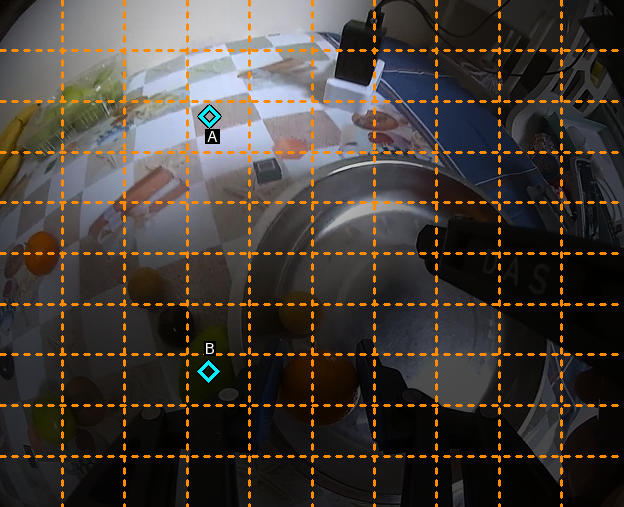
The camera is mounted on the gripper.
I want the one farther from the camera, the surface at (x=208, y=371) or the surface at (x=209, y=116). surface at (x=209, y=116)
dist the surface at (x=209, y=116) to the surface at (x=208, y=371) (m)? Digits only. 0.241
